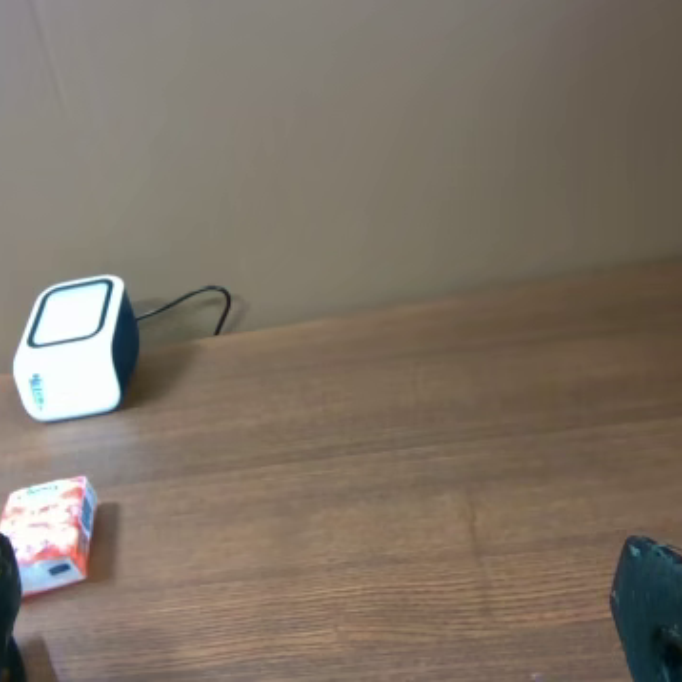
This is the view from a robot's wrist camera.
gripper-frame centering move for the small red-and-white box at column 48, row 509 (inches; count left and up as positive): (6.6, -7.2)
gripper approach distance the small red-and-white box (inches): 9.0
